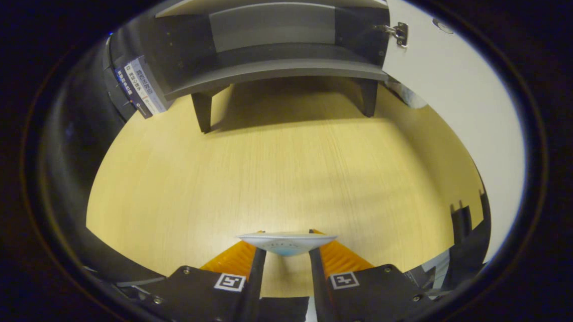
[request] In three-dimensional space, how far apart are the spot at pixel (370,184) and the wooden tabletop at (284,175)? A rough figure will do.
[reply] 12 centimeters.
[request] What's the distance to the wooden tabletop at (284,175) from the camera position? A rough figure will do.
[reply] 21 centimeters.
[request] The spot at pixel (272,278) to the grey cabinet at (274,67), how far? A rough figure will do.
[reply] 30 centimeters.
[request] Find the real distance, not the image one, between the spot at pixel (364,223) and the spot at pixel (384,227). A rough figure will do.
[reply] 3 centimeters.
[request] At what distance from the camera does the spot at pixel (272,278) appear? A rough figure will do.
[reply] 14 centimeters.
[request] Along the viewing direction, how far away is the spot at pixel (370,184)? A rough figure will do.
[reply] 20 centimeters.
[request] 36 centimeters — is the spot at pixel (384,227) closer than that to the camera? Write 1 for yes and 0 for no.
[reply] 1
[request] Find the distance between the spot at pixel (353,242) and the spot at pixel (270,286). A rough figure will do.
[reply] 11 centimeters.
